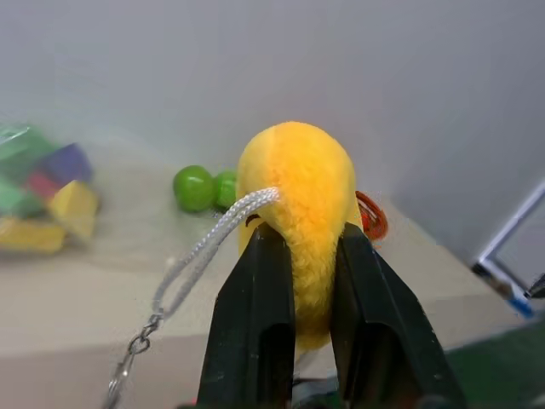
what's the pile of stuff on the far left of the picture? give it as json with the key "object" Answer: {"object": "colourful blocks"}
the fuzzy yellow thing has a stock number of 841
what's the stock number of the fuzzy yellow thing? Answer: the stock number of the fuzzy yellow thing is 841.
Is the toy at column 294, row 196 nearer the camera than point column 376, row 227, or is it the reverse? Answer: the toy at column 294, row 196
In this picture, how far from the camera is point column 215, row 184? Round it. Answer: about 59 centimetres
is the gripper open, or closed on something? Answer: closed on something
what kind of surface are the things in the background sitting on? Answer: a pale, cream-coloured flat surface
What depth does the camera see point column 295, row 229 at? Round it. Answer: about 7 centimetres
